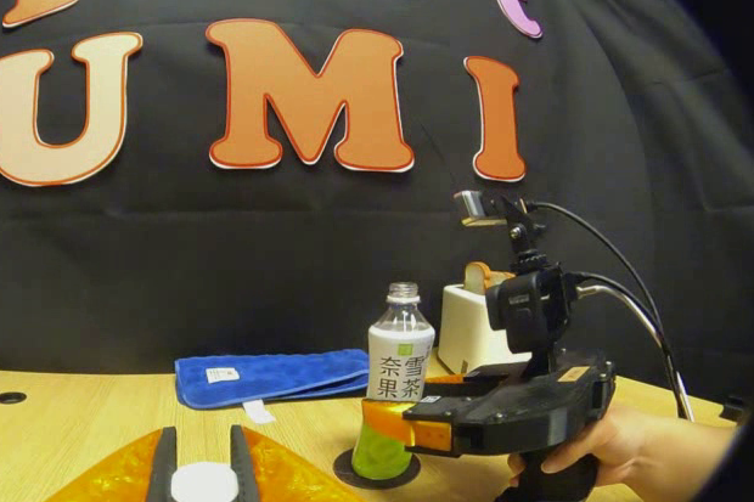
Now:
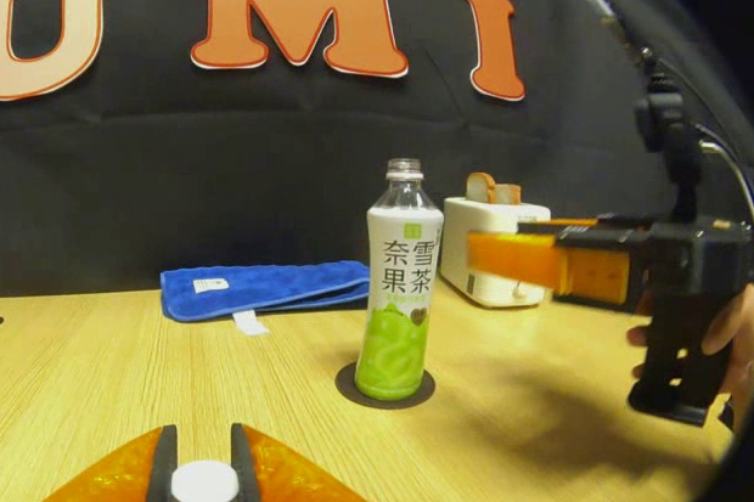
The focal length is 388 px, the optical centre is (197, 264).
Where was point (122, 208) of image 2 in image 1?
[141, 297]
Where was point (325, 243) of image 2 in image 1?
[330, 333]
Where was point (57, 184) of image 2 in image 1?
[80, 270]
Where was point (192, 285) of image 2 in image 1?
[205, 374]
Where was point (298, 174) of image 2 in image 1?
[307, 268]
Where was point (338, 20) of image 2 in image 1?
[349, 113]
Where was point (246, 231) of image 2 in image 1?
[257, 321]
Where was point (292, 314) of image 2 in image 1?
[297, 403]
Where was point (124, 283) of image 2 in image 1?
[141, 367]
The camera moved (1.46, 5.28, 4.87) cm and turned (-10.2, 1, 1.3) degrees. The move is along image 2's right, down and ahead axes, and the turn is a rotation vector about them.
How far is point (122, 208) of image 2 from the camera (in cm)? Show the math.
Same point in image 1: (141, 297)
Lens distortion: too large to triangulate
Estimated depth ≈ 63.5 cm
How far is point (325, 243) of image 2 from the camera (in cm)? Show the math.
Same point in image 1: (330, 333)
Lens distortion: too large to triangulate
Estimated depth ≈ 64.0 cm
